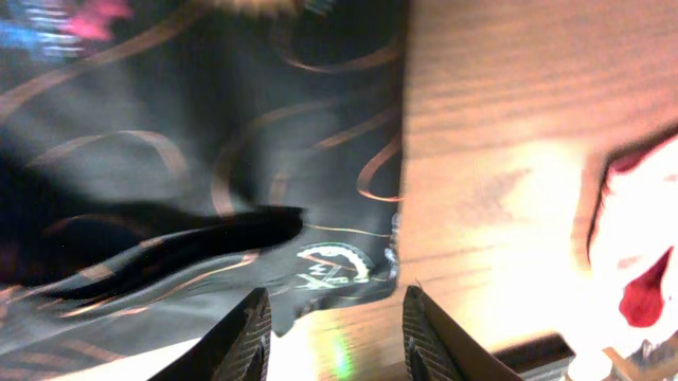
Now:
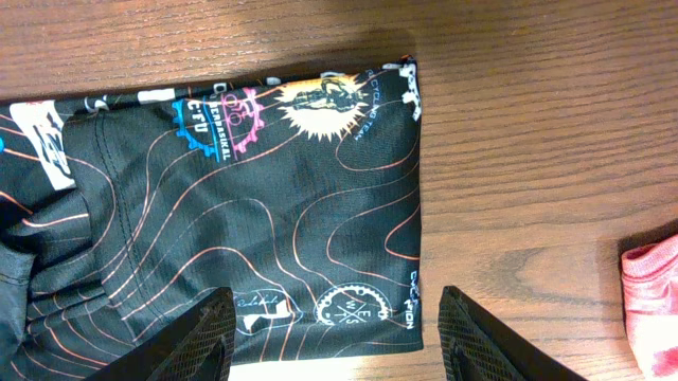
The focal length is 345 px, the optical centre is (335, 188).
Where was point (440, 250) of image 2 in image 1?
[422, 180]
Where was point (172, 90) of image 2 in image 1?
out of view
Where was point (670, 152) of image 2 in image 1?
out of view
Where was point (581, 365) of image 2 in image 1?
[541, 280]
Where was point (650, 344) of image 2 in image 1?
[607, 252]
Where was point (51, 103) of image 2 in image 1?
out of view
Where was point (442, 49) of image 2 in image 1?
out of view
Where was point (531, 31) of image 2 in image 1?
out of view
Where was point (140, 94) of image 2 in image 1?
out of view
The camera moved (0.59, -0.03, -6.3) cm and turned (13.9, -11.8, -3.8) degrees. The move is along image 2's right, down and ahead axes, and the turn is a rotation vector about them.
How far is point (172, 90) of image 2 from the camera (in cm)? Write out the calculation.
Same point in image 1: out of view, so can't triangulate
Depth by eye ≈ 16.7 cm
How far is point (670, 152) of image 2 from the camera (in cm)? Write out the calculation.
Same point in image 1: out of view, so can't triangulate
Depth by eye ≈ 19.4 cm
